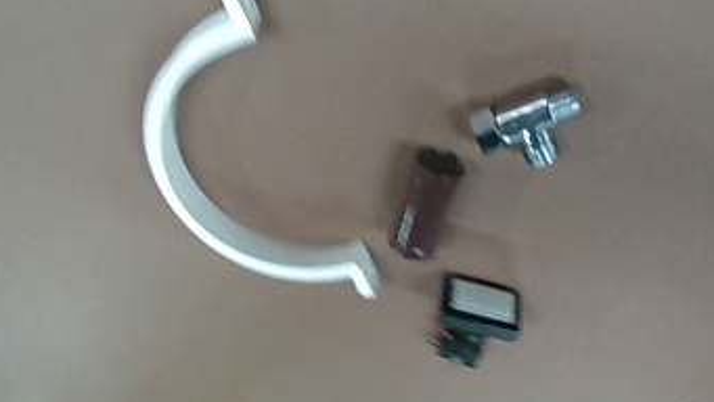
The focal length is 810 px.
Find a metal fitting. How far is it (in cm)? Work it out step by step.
Pixel: (524, 120)
Opposite edges: (483, 151), (580, 106)
Span in the image = sqrt((580 - 483)^2 + (151 - 106)^2) = 107 px
True span ≈ 5.7 cm
Distance = focal length * true span / span in the image = 810 * 5.7 / 107 = 43.1 cm
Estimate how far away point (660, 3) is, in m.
0.417
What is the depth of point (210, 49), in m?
0.420
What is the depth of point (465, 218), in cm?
49.0
